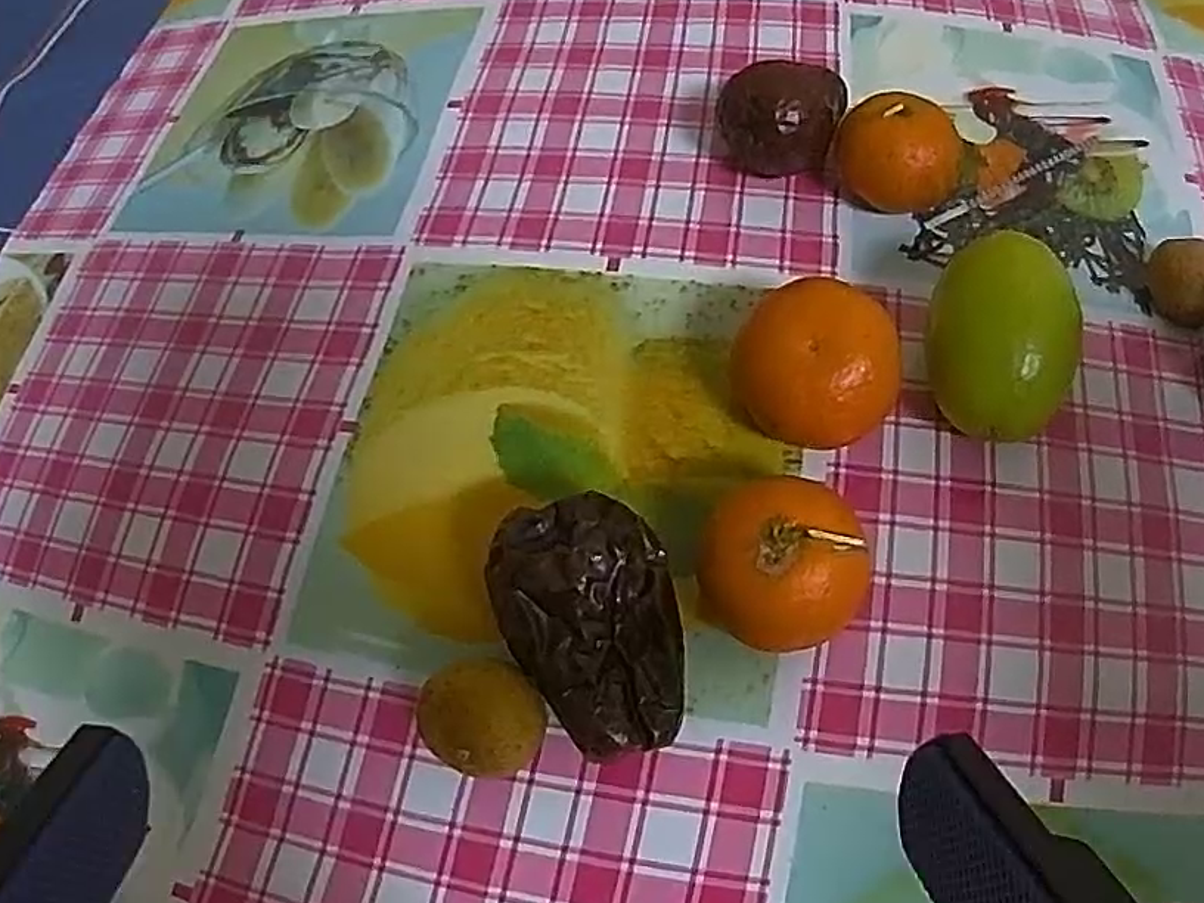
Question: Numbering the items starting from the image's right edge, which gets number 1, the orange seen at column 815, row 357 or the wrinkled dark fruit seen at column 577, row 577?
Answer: the orange

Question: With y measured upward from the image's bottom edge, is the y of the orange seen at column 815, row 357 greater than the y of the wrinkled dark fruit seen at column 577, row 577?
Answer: yes

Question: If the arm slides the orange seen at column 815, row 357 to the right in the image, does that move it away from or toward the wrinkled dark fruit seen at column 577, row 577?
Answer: away from

